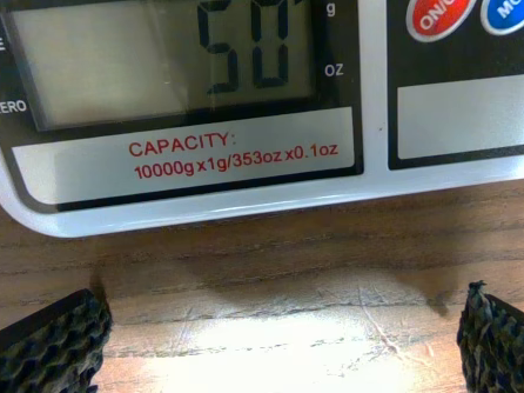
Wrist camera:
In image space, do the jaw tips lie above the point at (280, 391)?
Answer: yes
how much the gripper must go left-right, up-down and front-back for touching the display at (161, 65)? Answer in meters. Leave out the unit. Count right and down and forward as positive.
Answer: [-0.022, -0.061, 0.000]
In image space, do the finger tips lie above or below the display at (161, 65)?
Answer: below
